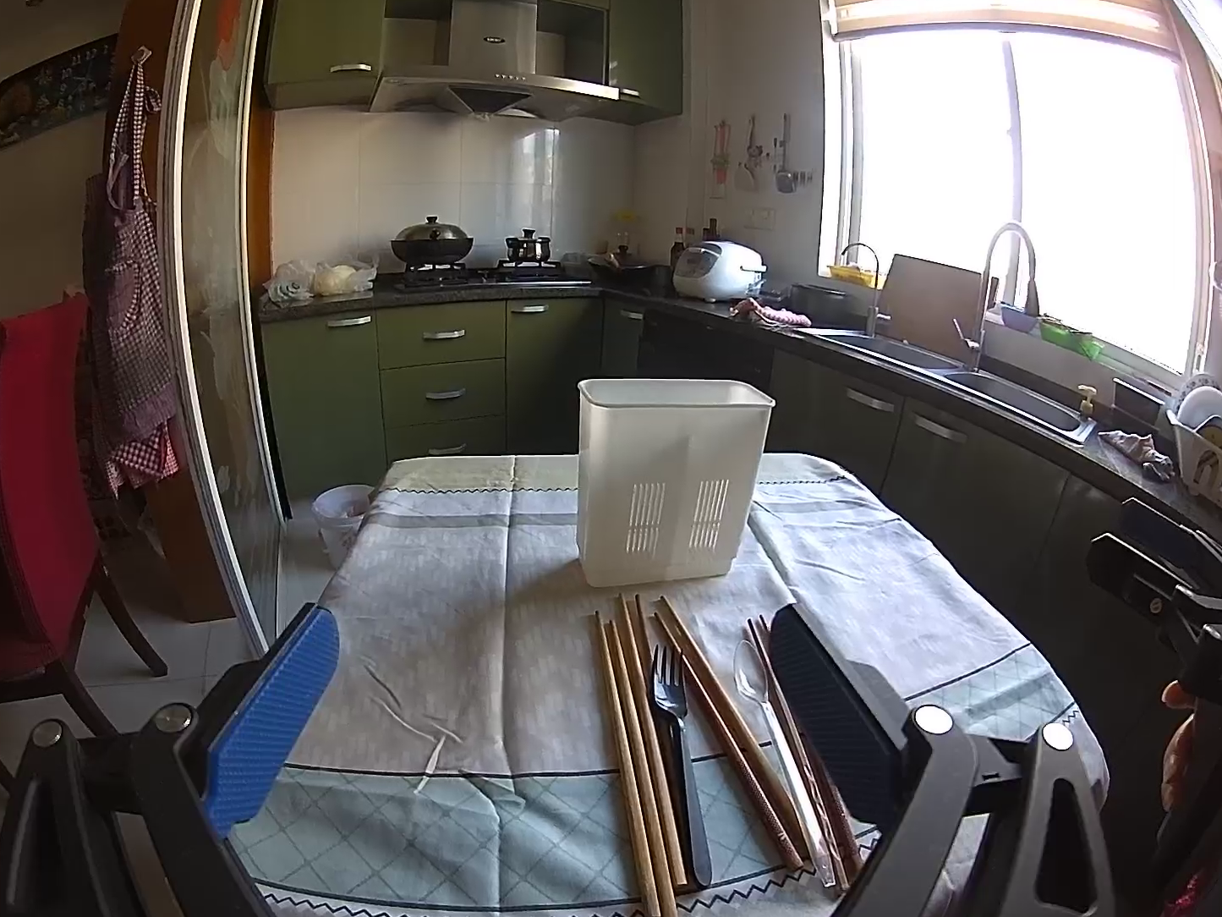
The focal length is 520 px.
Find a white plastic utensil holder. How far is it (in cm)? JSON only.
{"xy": [671, 483], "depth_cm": 37.9}
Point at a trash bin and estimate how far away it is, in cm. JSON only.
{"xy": [341, 517], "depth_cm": 160.4}
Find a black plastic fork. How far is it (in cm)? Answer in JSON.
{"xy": [679, 749], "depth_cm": 26.9}
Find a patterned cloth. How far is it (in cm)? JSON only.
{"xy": [455, 673], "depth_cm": 32.7}
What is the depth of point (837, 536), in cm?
48.4
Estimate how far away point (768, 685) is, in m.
0.313
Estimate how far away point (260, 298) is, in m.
1.513
